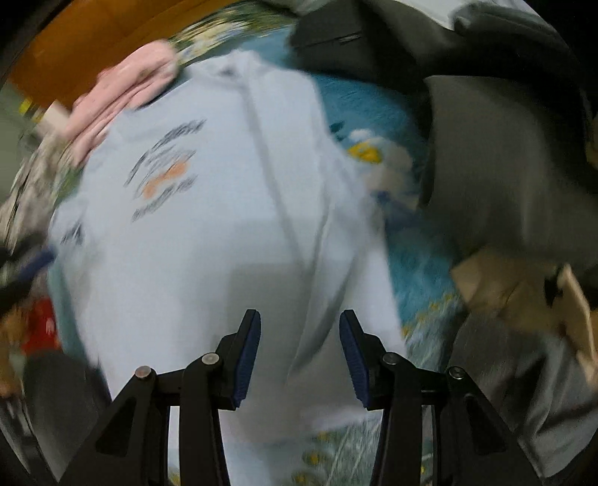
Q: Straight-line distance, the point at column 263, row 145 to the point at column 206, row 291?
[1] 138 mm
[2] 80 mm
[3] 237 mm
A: 1
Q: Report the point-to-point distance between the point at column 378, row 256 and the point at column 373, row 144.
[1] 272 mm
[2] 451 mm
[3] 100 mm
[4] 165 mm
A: 3
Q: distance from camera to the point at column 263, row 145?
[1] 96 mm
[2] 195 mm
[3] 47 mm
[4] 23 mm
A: 2
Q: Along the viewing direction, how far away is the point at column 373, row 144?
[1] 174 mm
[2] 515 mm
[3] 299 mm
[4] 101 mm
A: 1
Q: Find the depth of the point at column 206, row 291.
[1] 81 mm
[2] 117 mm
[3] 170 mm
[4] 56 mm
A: 3
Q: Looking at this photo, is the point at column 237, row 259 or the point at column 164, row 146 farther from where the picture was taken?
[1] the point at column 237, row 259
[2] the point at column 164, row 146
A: 2
